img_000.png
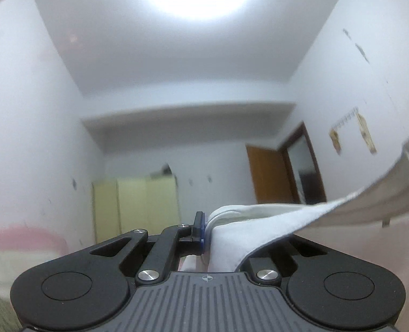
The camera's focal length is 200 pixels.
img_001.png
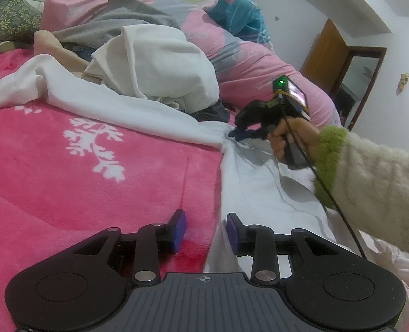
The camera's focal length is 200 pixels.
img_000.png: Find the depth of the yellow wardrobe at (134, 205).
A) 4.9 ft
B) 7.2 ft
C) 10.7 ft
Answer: B
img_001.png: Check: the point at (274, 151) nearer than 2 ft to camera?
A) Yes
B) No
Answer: A
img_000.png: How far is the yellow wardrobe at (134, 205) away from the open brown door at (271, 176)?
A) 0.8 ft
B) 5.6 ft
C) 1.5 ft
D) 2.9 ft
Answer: B
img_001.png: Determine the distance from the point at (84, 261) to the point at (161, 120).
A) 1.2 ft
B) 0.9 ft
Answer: B
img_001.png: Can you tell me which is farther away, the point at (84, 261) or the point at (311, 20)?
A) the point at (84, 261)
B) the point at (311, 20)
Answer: B
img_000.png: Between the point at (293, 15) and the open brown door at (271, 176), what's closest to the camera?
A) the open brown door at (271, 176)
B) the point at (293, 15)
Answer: B
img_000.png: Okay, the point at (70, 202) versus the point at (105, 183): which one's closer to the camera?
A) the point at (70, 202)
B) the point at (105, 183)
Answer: A
